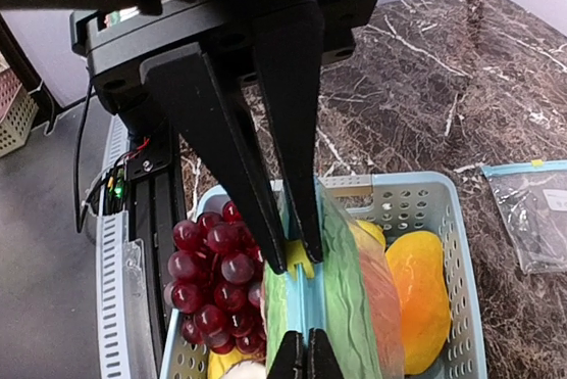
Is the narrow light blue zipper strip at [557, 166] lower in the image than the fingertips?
No.
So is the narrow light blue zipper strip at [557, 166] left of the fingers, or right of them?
Right.
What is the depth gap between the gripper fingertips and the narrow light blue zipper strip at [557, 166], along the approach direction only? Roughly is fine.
~0.24 metres.
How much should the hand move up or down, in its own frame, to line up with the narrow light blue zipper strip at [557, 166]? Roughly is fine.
0.06 metres down.
